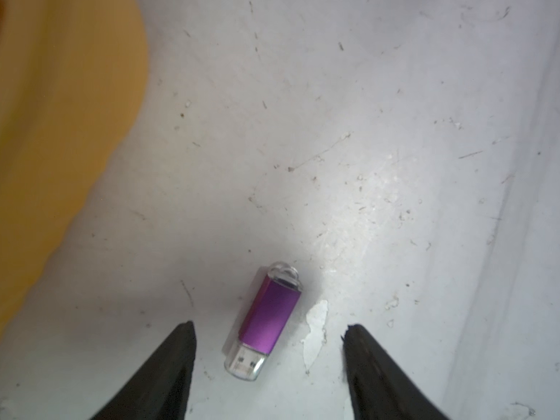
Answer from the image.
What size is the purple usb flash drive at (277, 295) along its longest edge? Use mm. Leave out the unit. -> 58
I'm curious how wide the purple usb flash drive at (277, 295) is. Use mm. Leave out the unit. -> 17
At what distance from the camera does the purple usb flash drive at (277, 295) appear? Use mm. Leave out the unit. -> 106
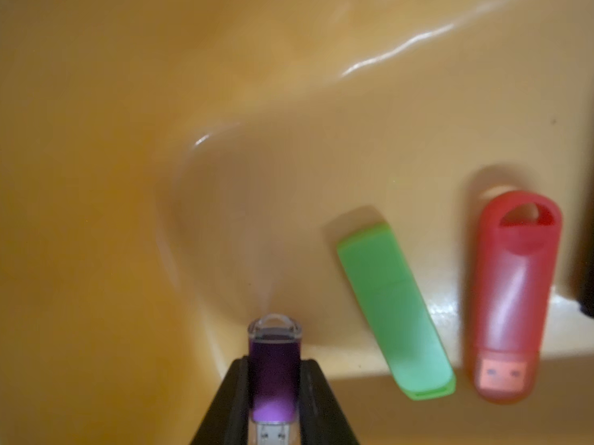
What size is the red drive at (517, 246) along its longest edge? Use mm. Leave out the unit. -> 64
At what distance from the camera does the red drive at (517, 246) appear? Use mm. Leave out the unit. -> 73
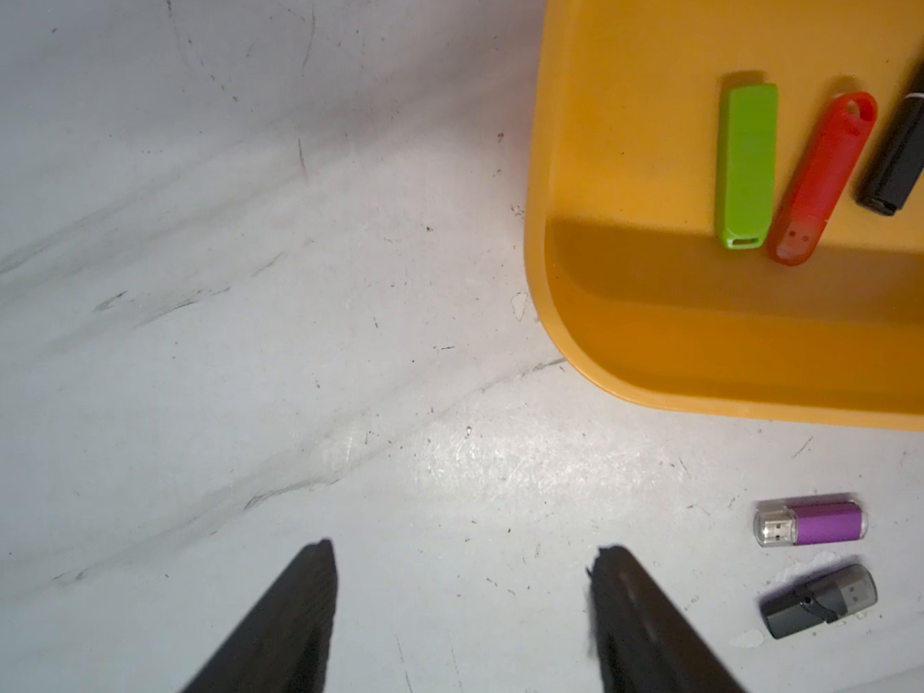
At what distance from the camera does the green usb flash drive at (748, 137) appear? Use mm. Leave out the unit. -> 181
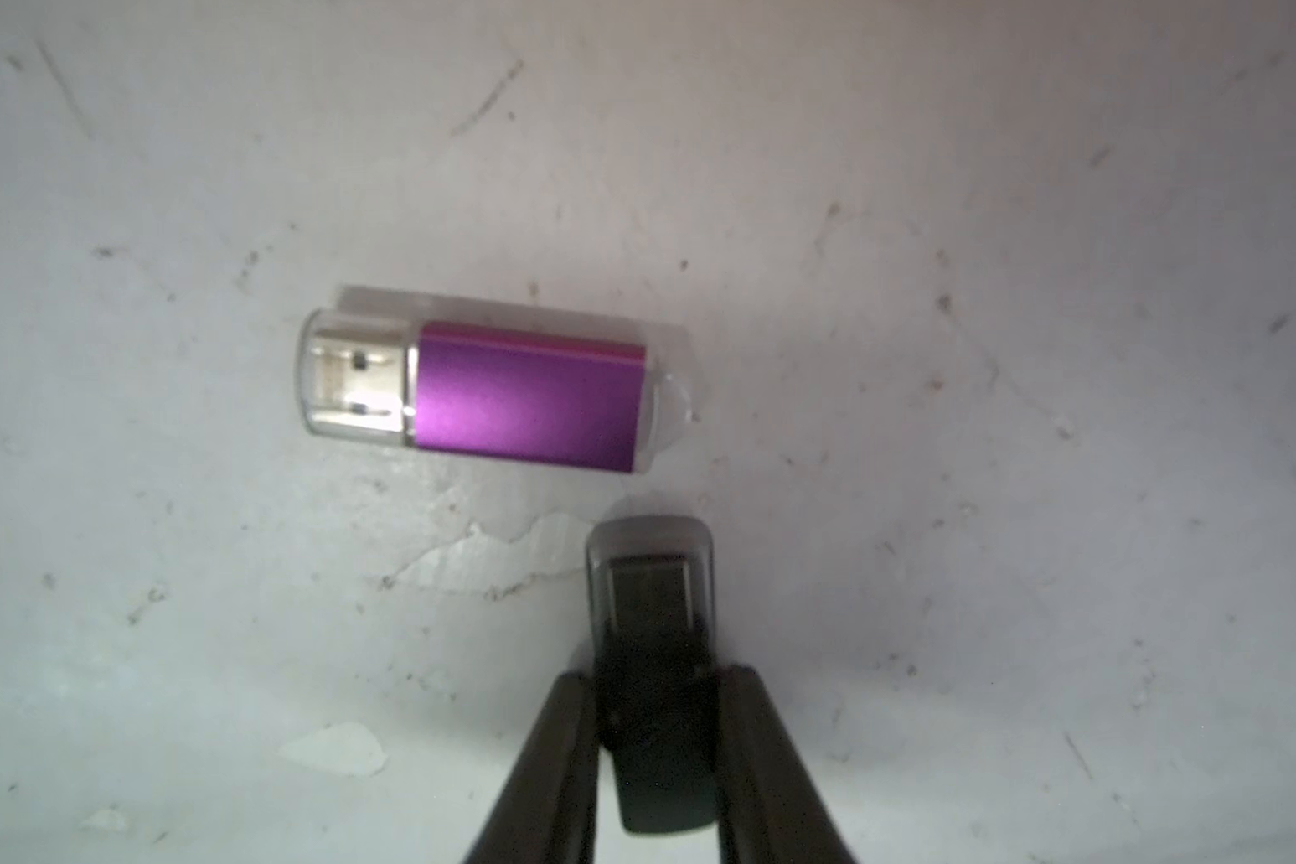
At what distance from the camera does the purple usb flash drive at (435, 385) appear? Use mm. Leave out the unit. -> 75
